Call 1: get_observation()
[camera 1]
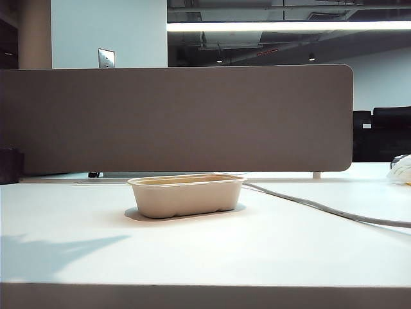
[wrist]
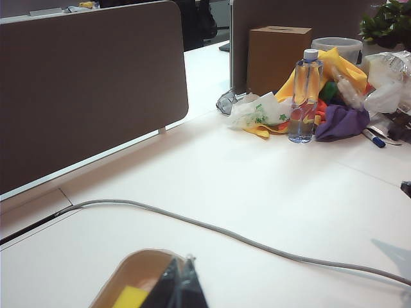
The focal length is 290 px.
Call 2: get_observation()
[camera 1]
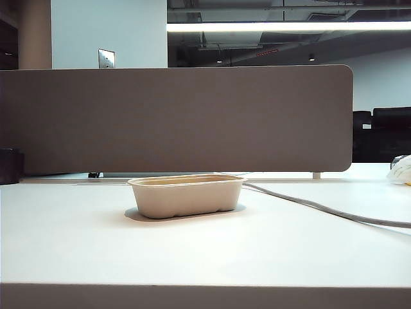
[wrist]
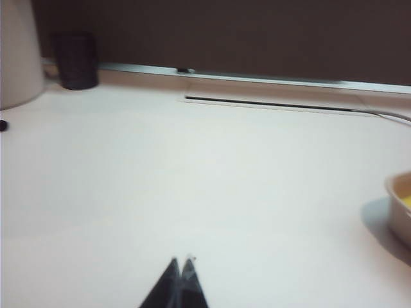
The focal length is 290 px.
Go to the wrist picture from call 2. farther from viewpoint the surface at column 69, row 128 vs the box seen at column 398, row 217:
The surface at column 69, row 128.
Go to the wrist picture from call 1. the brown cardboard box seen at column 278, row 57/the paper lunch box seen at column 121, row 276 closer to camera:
The paper lunch box.
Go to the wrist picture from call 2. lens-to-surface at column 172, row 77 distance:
0.674 meters.
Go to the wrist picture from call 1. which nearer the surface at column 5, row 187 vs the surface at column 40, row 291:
The surface at column 40, row 291.
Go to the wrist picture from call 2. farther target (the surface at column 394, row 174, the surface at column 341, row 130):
The surface at column 341, row 130.
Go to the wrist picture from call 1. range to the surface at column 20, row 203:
0.620 meters.
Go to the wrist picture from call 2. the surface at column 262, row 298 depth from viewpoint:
0.237 meters.
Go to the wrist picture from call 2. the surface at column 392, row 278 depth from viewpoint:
0.260 meters.
